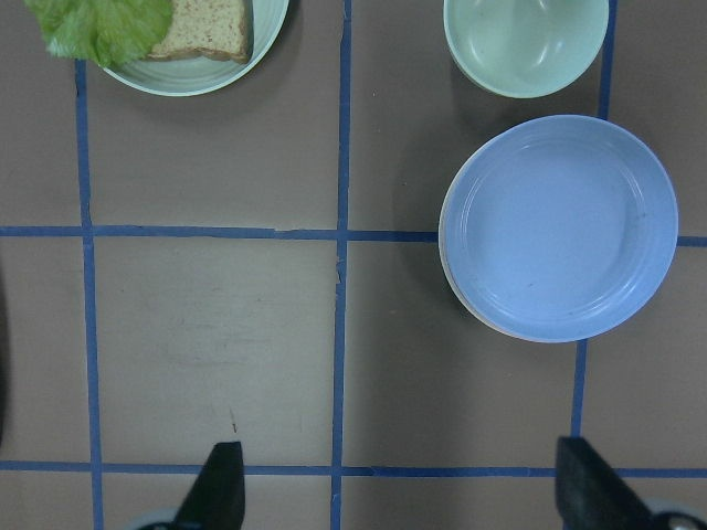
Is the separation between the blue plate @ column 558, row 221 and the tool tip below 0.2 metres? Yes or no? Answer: No
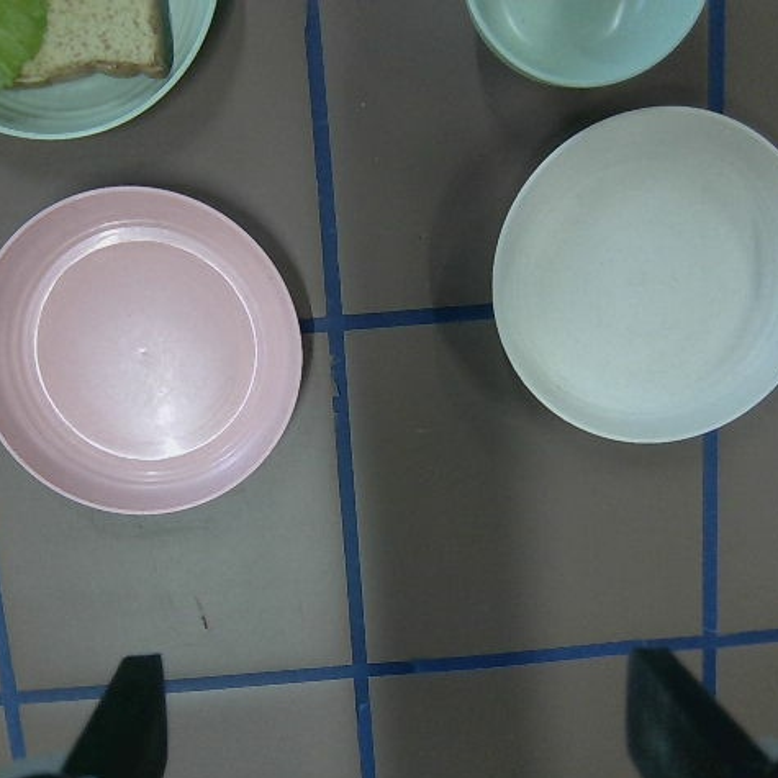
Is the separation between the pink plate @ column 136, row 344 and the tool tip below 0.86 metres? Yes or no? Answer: Yes
